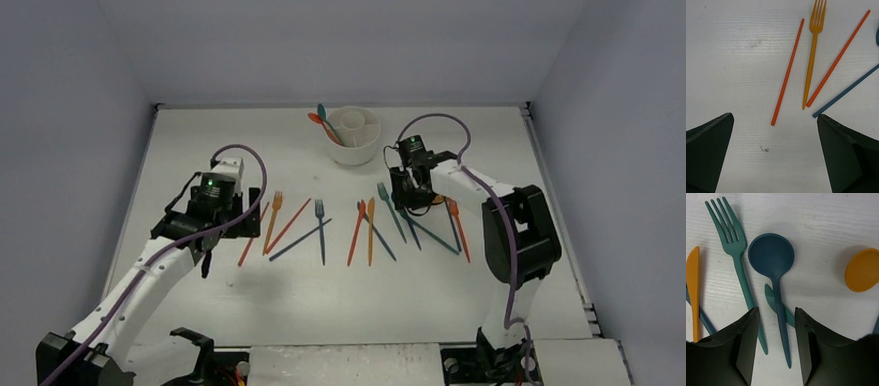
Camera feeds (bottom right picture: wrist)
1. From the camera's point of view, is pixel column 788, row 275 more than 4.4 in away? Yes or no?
Yes
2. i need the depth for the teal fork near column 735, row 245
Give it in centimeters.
14.4 cm
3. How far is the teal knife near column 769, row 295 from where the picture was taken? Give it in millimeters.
168 mm
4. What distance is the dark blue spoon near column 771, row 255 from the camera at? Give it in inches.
5.4 in
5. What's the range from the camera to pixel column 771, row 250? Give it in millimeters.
134 mm
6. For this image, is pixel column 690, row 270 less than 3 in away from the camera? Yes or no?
No
